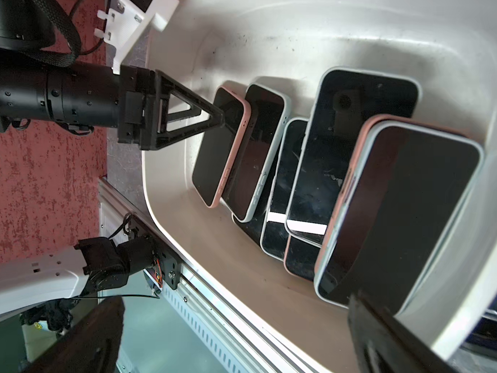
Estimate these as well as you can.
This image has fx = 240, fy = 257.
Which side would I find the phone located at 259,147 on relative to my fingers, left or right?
Right
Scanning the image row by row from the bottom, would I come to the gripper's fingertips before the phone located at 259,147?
Yes
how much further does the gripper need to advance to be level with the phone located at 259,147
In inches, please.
8.1 in
